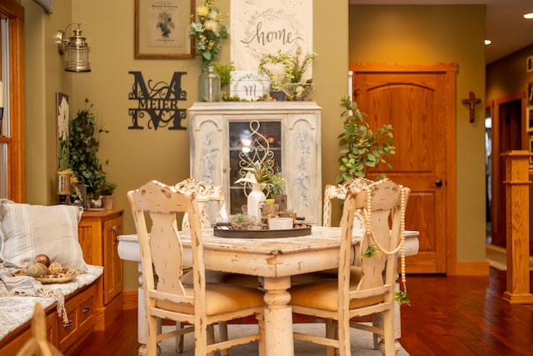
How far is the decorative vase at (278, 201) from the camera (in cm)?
371.1
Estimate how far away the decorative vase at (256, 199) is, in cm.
369.0
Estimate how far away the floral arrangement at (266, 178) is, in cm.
370.3
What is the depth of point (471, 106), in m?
7.30
